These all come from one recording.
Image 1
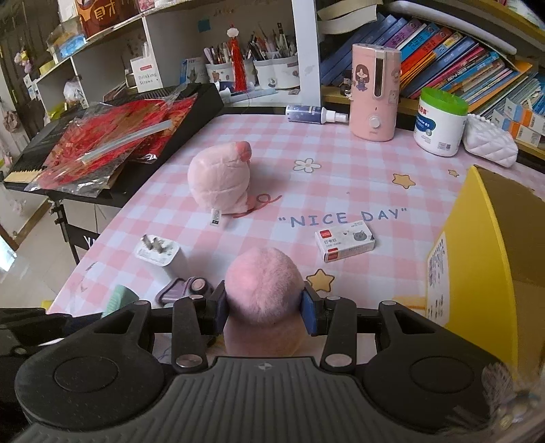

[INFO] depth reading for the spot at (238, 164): 0.272 meters
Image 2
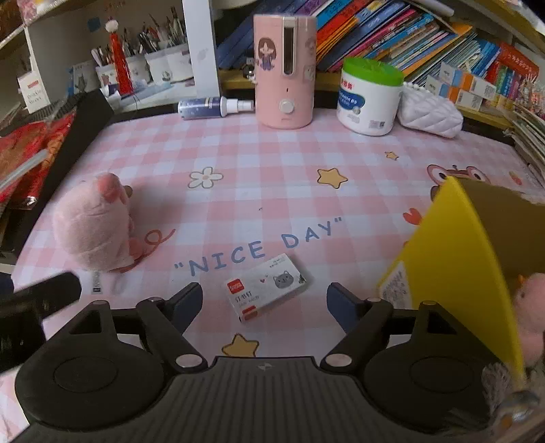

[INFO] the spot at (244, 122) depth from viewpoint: 0.366 meters
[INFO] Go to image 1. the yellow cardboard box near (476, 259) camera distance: 0.119 meters
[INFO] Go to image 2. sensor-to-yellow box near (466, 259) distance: 0.087 meters
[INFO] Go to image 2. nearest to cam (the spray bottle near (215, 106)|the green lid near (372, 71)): the green lid
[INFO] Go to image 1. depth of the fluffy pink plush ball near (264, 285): 0.115 meters
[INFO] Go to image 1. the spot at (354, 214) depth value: 0.290 meters
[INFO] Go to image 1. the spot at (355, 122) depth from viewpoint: 0.408 meters
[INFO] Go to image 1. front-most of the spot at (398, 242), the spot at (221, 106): the spot at (398, 242)
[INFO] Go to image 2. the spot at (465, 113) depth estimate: 0.385 meters
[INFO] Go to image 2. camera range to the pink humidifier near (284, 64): 0.271 meters
